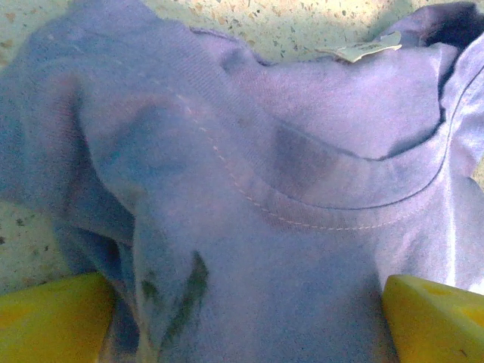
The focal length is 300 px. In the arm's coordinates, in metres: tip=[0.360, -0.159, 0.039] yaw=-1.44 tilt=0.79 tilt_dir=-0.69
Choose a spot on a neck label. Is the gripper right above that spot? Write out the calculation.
Neck label: pixel (367, 51)
Spot straight below the gripper: (245, 289)
Offset right in the image: about 0.047 m
Offset up in the image: about 0.085 m
Image right, in the arm's axes = (cos(yaw), sin(yaw)) = (cos(-1.44), sin(-1.44)) = (0.130, -0.991)
Image up, in the arm's axes = (-sin(yaw), cos(yaw)) = (0.991, 0.130)
Move = offset right * image right + offset up * image up = 0.047 * (0.130, -0.991) + 0.085 * (0.991, 0.130) = (0.090, -0.036) m
Goal = tip + move = (0.360, -0.159) + (0.090, -0.036) = (0.450, -0.195) m
Distance to move = sqrt(0.090^2 + (-0.036)^2) = 0.097 m
Lined up (within 0.02 m)? 0.097 >= 0.02, so no
